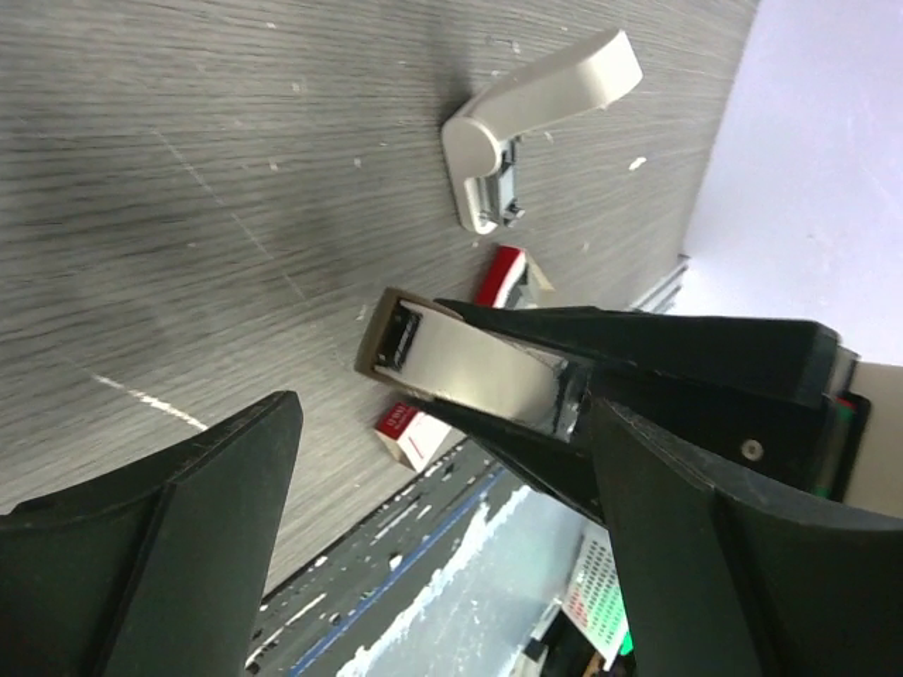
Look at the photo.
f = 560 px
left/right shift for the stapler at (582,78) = 4.1 centimetres right
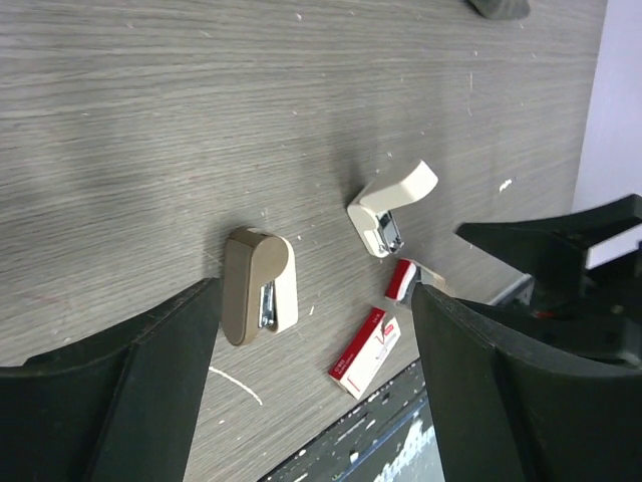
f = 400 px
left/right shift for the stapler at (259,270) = 3.1 centimetres left
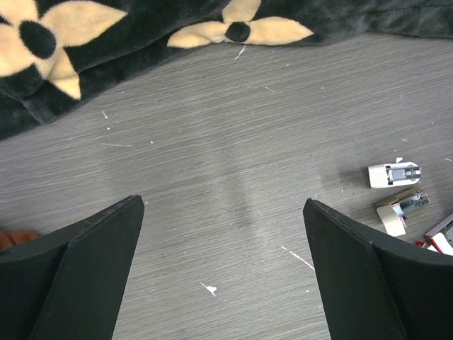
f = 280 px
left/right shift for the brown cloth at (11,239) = 23.3 centimetres left
